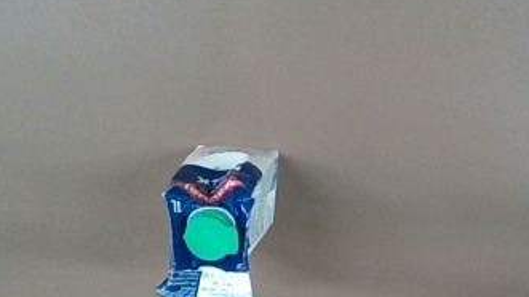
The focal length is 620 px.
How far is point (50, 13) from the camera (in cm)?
53.9
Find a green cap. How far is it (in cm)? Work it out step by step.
Position in the image: (213, 233)
Edges: (200, 207), (220, 258)
Apparent size = sqrt((220 - 200)**2 + (258 - 207)**2) = 55 px
Real size ~ 3.5 cm
Distance = focal length * real size / apparent size = 620 * 3.5 / 55 = 39.5 cm
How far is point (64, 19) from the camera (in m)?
0.541
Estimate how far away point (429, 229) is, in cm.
59.5
